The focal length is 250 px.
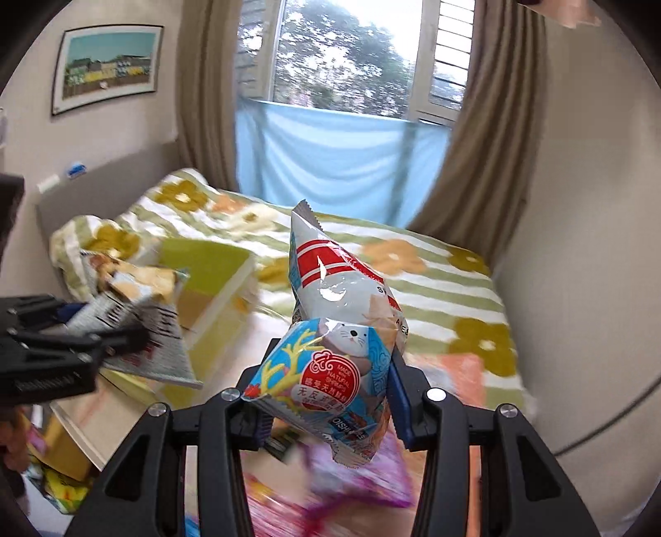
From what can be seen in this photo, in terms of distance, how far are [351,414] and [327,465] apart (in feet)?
0.663

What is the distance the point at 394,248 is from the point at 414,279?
8.56 inches

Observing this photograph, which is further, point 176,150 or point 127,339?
point 176,150

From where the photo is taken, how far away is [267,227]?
1161mm

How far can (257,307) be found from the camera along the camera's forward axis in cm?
47.0

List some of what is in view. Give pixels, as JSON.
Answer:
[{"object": "curtained window", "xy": [343, 157]}]

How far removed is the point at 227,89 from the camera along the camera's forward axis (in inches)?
43.75

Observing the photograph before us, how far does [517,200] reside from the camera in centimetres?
100.0

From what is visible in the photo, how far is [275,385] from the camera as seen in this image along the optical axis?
0.252 ft

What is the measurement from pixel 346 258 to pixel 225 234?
3.650 feet

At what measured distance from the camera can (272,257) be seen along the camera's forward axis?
99.7cm

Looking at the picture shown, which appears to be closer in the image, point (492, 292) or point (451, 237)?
point (492, 292)

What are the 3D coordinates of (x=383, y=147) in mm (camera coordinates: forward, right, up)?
(1311, 299, 783)

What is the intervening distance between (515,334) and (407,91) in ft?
4.574

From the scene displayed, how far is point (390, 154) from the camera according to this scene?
4.358ft

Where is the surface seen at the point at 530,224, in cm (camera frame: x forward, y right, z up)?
(92.3, 95.2, 27.5)

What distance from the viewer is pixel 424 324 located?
2.507 feet

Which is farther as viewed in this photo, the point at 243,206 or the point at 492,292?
the point at 243,206
